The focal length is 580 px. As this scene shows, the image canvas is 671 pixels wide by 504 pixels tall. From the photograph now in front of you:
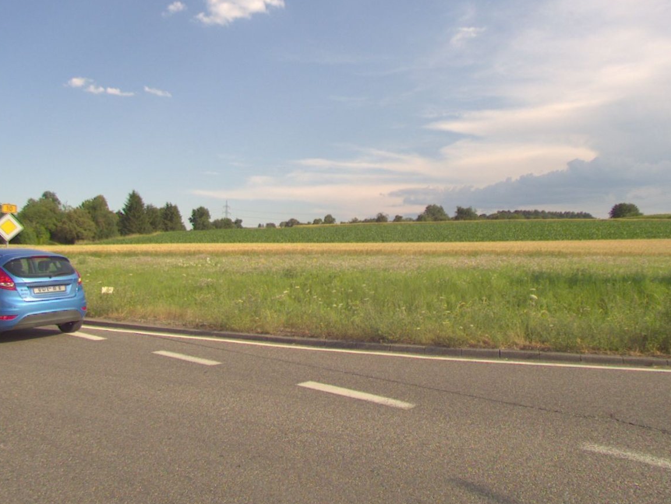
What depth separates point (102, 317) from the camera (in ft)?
29.3

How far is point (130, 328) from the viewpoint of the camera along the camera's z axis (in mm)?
10337

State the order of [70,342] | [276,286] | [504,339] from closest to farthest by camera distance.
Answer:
[504,339] < [70,342] < [276,286]

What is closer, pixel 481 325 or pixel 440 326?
pixel 440 326

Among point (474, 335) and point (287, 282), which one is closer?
point (474, 335)

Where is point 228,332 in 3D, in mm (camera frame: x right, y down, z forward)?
(-1782, 1290, 9582)

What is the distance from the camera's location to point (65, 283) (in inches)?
330

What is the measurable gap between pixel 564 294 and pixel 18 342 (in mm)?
9691

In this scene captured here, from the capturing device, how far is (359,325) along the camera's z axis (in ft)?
29.4

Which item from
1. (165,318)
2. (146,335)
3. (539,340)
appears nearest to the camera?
(539,340)

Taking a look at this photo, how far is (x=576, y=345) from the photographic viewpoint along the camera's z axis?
7.93 meters

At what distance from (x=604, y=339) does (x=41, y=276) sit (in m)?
8.13

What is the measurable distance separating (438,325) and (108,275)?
5.31 metres

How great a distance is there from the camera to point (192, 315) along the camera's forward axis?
11.8m

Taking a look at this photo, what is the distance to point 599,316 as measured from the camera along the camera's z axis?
10.1 metres

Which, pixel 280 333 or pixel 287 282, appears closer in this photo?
pixel 280 333

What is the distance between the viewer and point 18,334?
813 centimetres

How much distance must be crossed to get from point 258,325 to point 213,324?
87cm

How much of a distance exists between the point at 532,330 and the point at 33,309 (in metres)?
7.22

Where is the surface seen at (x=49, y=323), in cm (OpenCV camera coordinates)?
(-408, 99, 821)

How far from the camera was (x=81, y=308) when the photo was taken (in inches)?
338

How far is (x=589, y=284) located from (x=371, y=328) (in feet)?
19.6

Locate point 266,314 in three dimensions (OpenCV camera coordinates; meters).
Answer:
(-1.17, 1.02, 9.86)
